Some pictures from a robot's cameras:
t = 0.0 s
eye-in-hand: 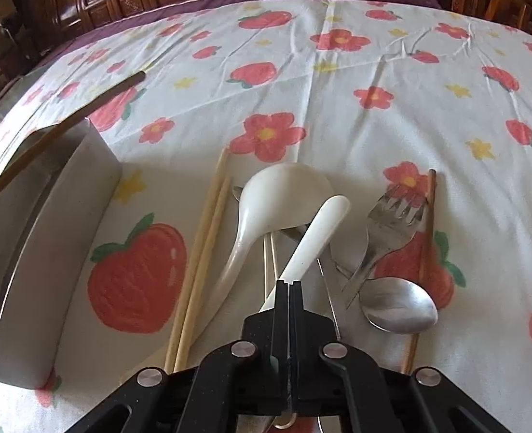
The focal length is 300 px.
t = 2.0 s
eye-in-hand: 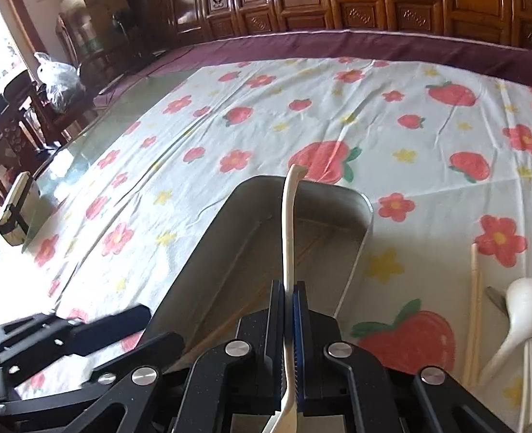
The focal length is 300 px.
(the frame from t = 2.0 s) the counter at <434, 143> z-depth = 30.2 cm
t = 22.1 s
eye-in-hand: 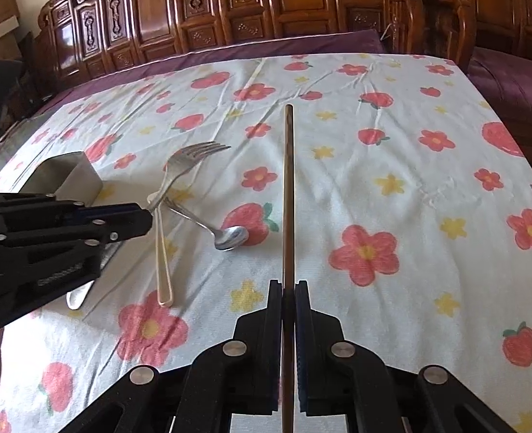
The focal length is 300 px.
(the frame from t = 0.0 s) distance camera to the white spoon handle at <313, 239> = 13.3 cm
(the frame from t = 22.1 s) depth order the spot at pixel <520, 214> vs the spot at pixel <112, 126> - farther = The spot at pixel <112, 126>
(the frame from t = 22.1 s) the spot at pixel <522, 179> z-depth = 23.4 cm
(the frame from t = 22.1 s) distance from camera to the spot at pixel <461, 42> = 48.4 cm
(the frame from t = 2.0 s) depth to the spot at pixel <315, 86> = 45.4 cm
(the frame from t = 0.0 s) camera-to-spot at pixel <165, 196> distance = 20.6 cm
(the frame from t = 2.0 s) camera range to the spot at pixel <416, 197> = 26.2 cm
